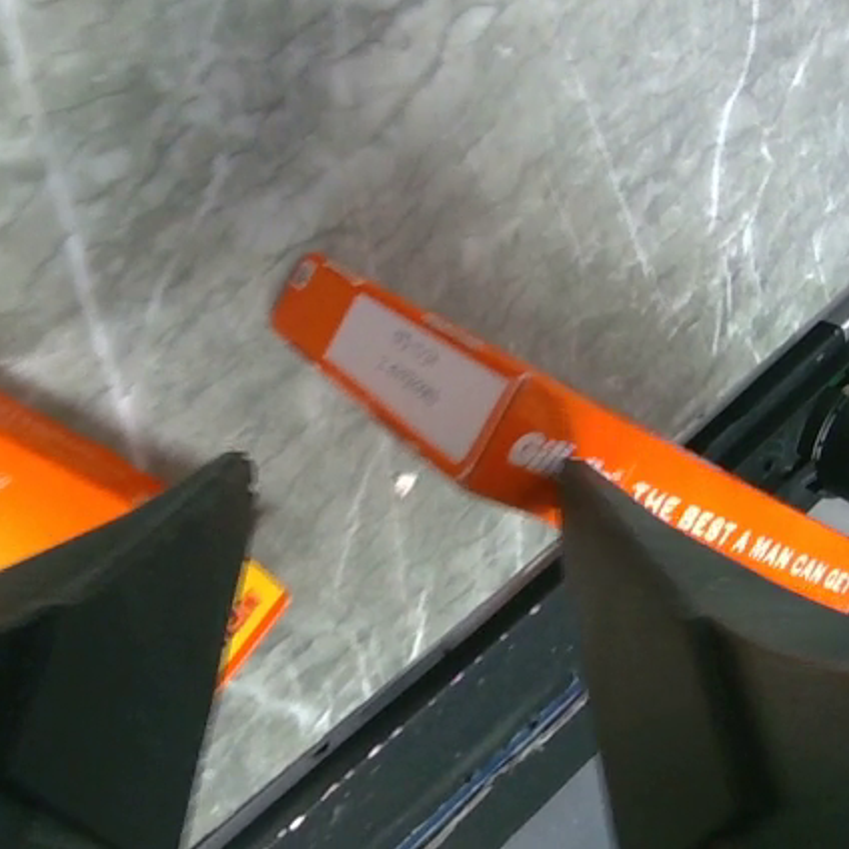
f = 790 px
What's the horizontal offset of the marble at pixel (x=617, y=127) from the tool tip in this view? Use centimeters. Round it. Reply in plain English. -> The TCP must translate sideways to align with the marble at pixel (x=617, y=127), by 6 centimeters to the right.
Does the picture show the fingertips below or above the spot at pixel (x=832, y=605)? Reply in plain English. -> In the picture, the fingertips are above the spot at pixel (x=832, y=605).
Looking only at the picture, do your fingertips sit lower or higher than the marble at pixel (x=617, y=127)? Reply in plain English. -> In the picture, the fingertips appear lower than the marble at pixel (x=617, y=127).
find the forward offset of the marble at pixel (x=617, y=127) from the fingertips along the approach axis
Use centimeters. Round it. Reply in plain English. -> Measured along the approach axis, the fingertips are short of the marble at pixel (x=617, y=127) by 14 centimeters.
